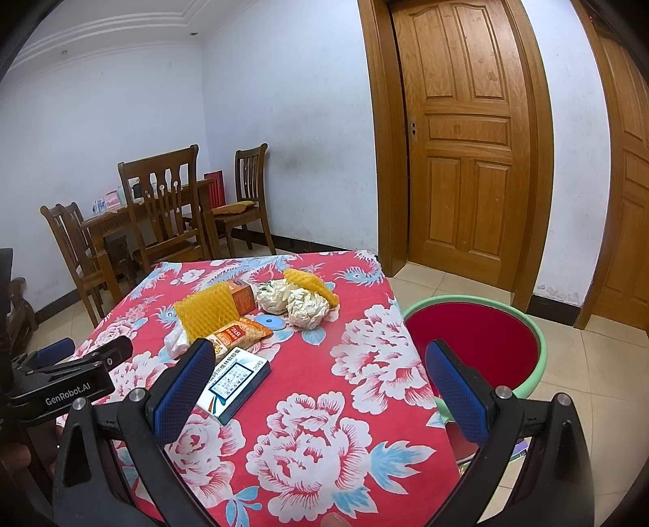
Report the depth value at the white medicine box at pixel <235, 380>. (in m)
Answer: 0.23 m
Tell me how far into the scene the green-rimmed red basin at pixel <478, 341> sits, measured from the camera. (in m)
Answer: 0.39 m
I need to know if pixel <246, 109> is closer than 1 m to the camera. Write 1 for yes and 0 for no.
Answer: 0
Which is the closer of the two, pixel <273, 131> or pixel <491, 277>?
Answer: Pixel <491, 277>
